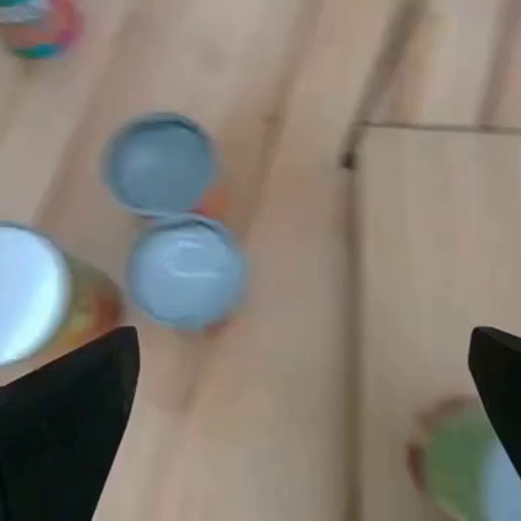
What's the distance between the gripper's fingertips and the round grey-topped tin @ <185, 274>?
(A) 6 inches (B) 13 inches
-> (A)
